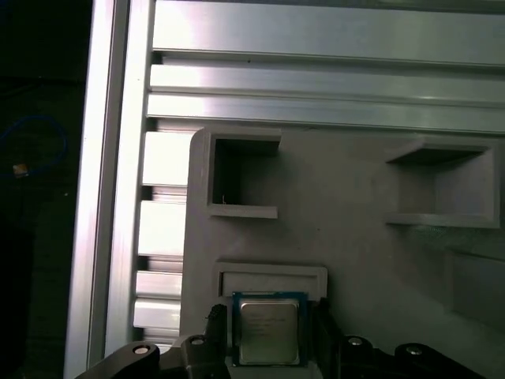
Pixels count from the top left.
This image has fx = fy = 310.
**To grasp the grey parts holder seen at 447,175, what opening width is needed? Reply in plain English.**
Edge to edge, the grey parts holder seen at 447,175 spans 4.7 cm.

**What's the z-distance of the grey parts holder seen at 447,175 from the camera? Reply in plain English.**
The distance from the camera to the grey parts holder seen at 447,175 is 16.0 cm.

